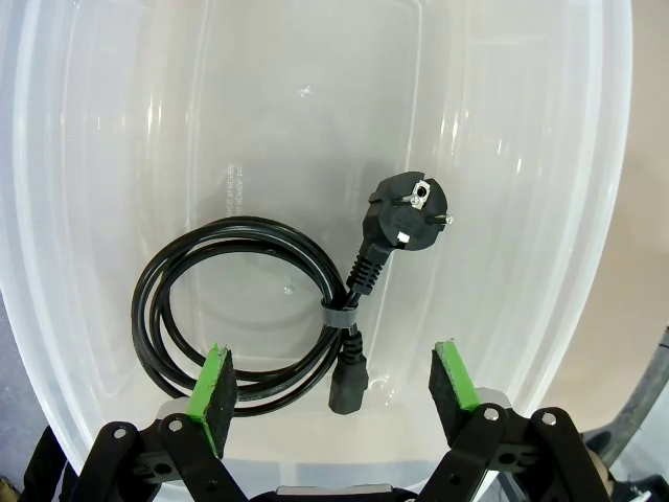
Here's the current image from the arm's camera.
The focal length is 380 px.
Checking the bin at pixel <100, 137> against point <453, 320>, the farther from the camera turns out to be point <453, 320>.
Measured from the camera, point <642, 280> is 11.1 inches away.
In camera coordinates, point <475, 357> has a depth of 11.1 inches.
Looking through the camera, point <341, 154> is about 8.0 inches away.
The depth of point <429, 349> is 10.7 inches.
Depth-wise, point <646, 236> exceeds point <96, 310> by 1.9 inches.
